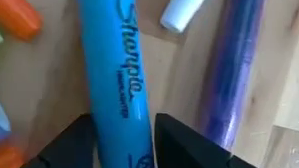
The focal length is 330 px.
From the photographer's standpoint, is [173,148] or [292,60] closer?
[173,148]

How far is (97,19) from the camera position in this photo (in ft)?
0.29

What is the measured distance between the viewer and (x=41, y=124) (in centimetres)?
10.0

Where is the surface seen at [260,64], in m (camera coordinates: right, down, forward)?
(0.039, -0.007, 0.125)

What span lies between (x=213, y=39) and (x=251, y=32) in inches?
0.49

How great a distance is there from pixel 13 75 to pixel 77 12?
0.03 m

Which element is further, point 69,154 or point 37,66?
point 37,66

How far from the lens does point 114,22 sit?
0.293ft

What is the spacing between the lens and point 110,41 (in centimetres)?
9.0

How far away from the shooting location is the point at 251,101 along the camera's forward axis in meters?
0.12

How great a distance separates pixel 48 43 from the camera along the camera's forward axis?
98 mm

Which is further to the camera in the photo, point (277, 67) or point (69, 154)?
point (277, 67)

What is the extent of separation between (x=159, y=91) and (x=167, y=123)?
1.7cm

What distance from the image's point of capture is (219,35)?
11.8cm

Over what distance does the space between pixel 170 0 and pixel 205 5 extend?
0.54 inches

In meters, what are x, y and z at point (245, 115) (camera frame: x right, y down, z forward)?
(0.034, 0.011, 0.125)

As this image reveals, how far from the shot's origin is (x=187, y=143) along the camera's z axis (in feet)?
0.28

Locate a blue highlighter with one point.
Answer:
[115, 61]
